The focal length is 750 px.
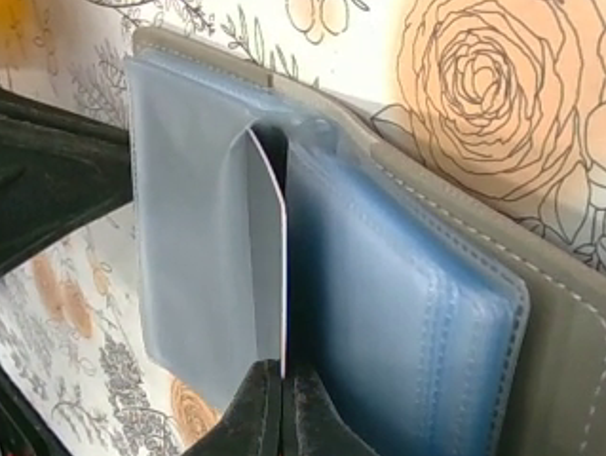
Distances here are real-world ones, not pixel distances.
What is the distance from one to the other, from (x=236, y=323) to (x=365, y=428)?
60 millimetres

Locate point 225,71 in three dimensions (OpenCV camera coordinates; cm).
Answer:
(-1.9, -3.7, 18.0)

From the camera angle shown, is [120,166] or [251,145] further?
[120,166]

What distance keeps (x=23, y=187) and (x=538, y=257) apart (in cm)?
14.5

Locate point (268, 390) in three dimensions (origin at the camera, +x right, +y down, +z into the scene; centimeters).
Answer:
(-0.6, 2.7, 12.3)

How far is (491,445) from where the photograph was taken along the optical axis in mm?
110

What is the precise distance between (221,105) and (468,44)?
0.210 feet

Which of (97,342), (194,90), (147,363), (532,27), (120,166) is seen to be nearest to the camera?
(532,27)

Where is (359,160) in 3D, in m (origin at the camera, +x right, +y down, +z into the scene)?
(0.010, -0.012, 0.139)

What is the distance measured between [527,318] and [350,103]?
0.186 ft

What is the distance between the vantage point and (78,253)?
0.307m

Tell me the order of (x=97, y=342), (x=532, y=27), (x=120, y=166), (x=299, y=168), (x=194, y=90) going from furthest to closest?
(x=97, y=342) → (x=120, y=166) → (x=194, y=90) → (x=299, y=168) → (x=532, y=27)

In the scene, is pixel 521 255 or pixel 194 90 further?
pixel 194 90

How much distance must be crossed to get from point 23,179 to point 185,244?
0.169 ft

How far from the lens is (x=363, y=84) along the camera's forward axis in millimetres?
142

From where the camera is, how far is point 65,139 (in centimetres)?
20.3

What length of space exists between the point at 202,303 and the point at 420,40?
0.092 metres

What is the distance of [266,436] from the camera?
0.329 feet

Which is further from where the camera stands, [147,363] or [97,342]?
[97,342]

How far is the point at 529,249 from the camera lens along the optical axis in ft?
0.378

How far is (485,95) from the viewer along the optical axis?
12.0 centimetres

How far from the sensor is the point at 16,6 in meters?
0.290

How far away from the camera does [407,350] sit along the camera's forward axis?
0.116m
